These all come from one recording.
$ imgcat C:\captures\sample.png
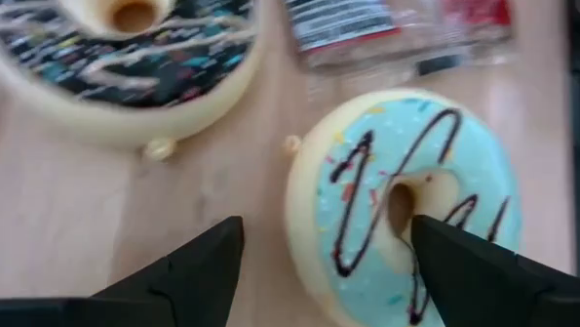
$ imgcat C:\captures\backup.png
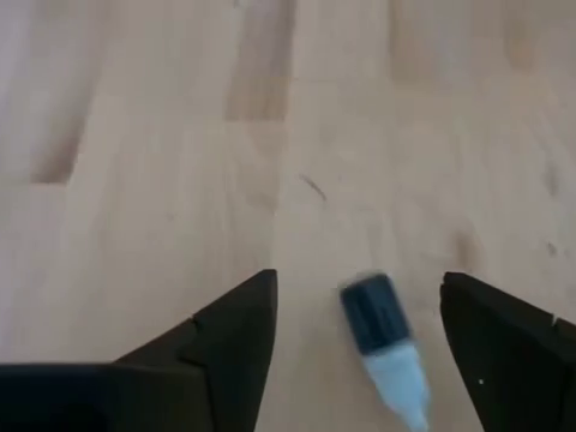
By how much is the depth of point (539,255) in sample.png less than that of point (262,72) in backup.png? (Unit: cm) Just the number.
5.1
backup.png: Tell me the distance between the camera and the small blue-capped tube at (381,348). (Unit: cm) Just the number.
12.7
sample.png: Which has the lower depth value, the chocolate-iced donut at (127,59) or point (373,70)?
chocolate-iced donut at (127,59)
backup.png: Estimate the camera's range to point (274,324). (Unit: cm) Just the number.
10.0
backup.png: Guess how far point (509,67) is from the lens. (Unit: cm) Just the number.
15.6
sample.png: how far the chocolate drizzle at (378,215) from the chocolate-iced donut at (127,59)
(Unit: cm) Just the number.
8.1
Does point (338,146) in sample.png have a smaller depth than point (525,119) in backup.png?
yes
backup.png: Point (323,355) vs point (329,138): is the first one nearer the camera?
yes
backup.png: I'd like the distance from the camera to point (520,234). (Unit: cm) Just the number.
13.8
